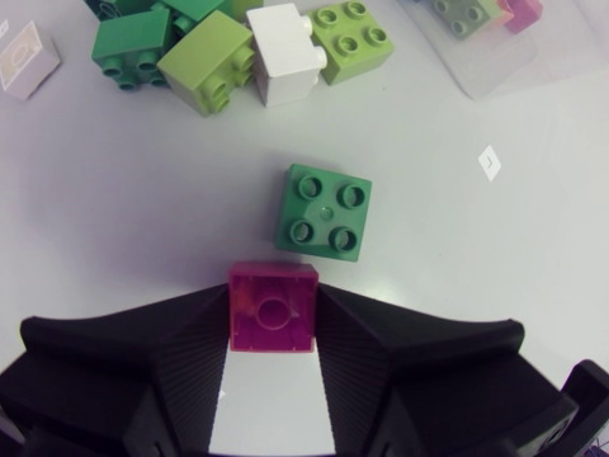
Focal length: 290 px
As seen in the photo, which lies farther from the camera: the magenta brick at (274, 306) or the spot at (265, 189)? Answer in a sentence. -> The spot at (265, 189) sits farther back.
distance from camera to the green brick at (322, 212)? Answer in centimetres. Tell me briefly. -> 10.4 cm, roughly.
Looking at this photo, is the spot at (503, 65) farther from the camera than the spot at (347, 230)? -> yes
20 cm — is the spot at (113, 183) closer than that to the camera? -> yes
